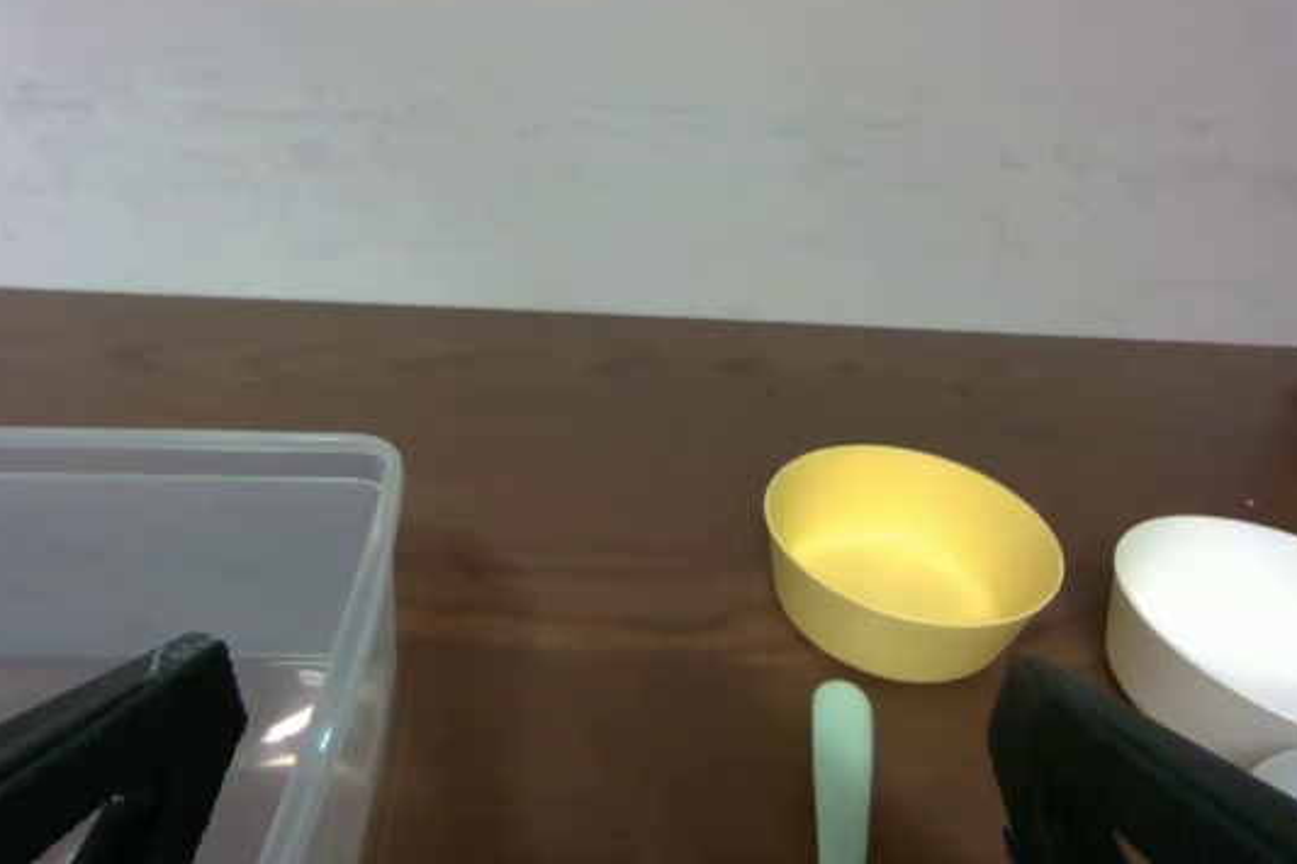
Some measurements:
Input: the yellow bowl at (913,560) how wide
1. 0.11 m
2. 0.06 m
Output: 1
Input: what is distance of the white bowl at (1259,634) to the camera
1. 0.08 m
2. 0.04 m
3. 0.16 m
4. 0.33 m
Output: 4
